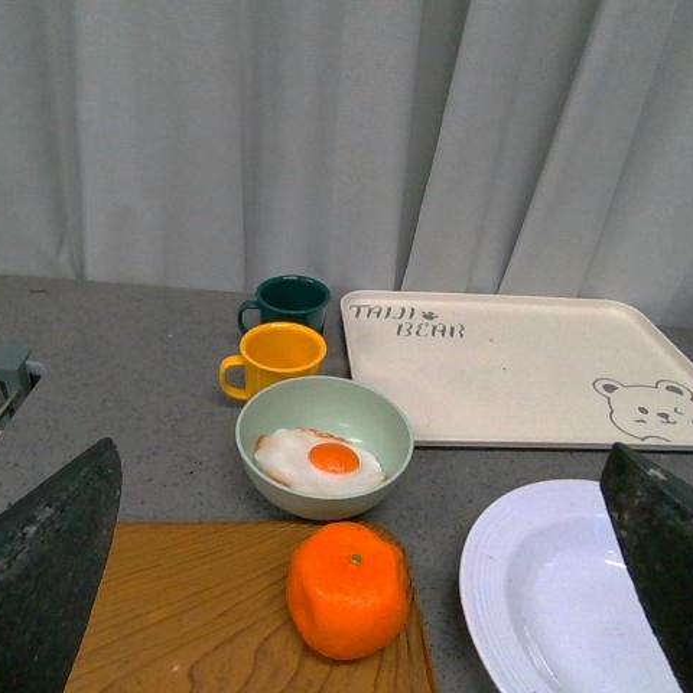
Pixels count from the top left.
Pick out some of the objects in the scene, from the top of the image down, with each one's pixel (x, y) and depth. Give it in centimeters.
- dark green mug: [301, 299]; 62.5 cm
- yellow mug: [270, 352]; 53.9 cm
- light green bowl: [361, 415]; 48.7 cm
- fried egg: [303, 459]; 45.3 cm
- orange persimmon: [347, 586]; 31.7 cm
- brown wooden cutting board: [201, 607]; 35.9 cm

